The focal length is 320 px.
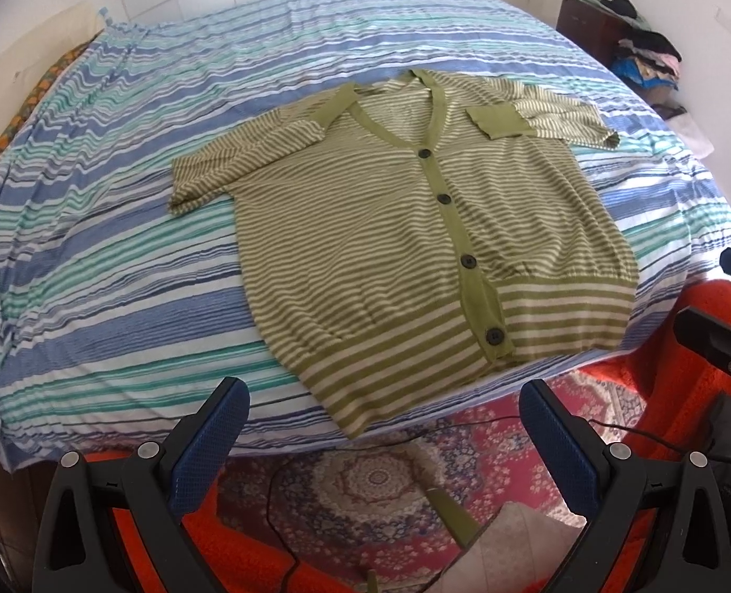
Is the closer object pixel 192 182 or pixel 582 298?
pixel 582 298

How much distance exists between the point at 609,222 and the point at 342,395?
13.80 inches

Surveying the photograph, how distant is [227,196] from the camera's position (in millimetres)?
375

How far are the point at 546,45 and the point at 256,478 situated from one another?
1.305 meters

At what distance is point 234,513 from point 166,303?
584mm

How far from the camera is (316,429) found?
0.881 ft

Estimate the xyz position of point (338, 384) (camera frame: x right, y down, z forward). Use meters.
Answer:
(-0.023, 0.072, 0.261)

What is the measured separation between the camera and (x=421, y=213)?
12.68 inches

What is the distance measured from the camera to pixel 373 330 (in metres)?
0.274

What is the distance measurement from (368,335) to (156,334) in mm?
224

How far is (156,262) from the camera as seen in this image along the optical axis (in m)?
0.337

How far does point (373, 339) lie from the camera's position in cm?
27.2

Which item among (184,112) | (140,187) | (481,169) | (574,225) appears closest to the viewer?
(574,225)

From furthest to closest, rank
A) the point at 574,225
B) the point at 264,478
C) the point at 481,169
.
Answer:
the point at 264,478 > the point at 481,169 > the point at 574,225

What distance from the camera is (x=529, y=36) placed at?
591 mm

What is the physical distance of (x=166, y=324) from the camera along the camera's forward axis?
0.294 m

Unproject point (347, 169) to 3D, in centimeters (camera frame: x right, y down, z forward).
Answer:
(-2.3, -15.3, 36.9)

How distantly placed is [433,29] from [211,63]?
1.911ft

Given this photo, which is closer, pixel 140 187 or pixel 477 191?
pixel 477 191

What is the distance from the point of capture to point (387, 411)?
0.846 ft

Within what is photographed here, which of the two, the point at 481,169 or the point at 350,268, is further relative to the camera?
the point at 481,169

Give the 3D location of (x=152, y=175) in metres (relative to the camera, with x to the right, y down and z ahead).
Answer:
(-0.351, -0.194, 0.420)

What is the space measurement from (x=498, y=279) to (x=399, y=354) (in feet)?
0.372
